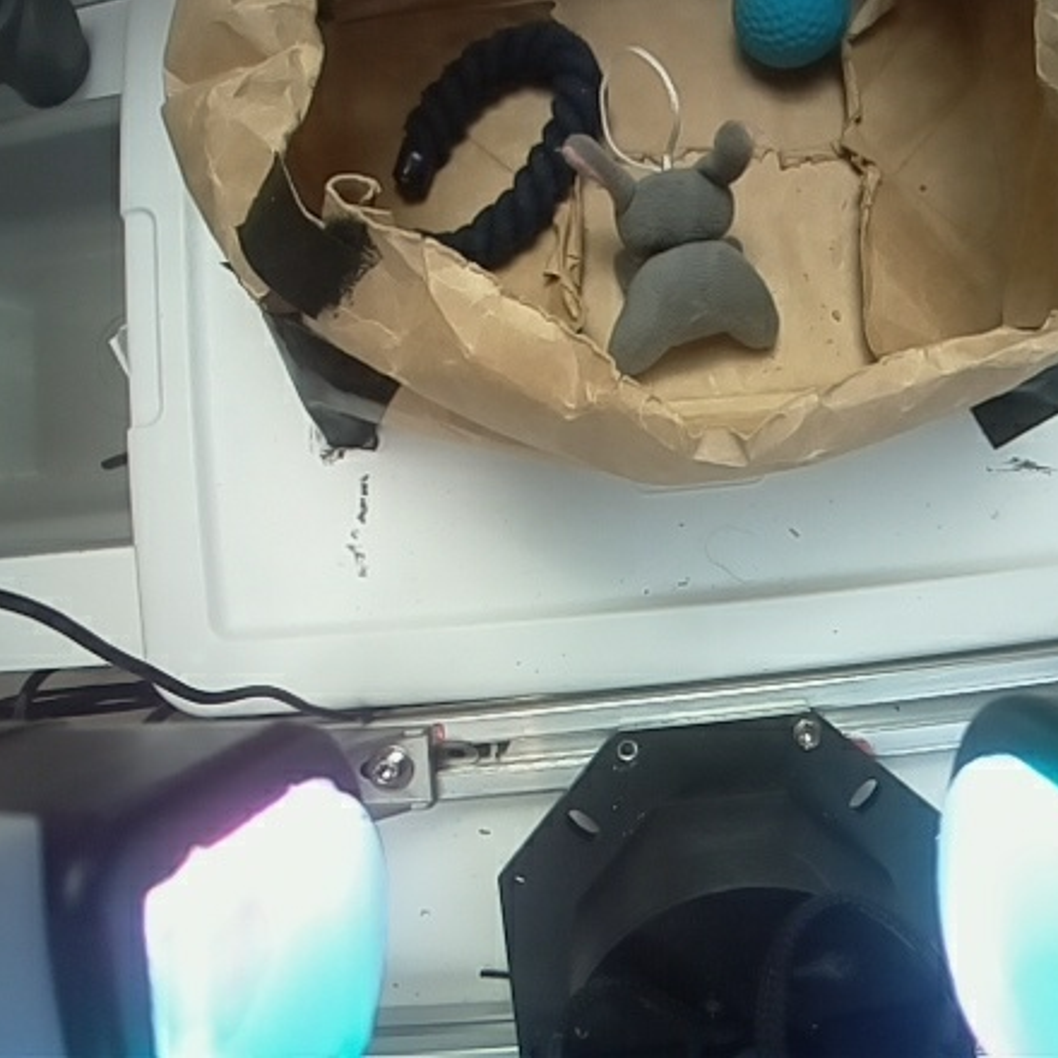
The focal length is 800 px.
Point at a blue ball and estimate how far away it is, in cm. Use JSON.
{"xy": [789, 3], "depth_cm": 25.2}
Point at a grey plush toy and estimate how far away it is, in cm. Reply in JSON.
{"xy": [686, 270], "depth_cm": 25.0}
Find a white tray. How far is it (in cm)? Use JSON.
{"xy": [693, 580], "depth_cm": 27.7}
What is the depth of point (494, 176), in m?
0.284
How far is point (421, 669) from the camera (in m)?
0.277
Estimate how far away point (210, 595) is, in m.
0.279
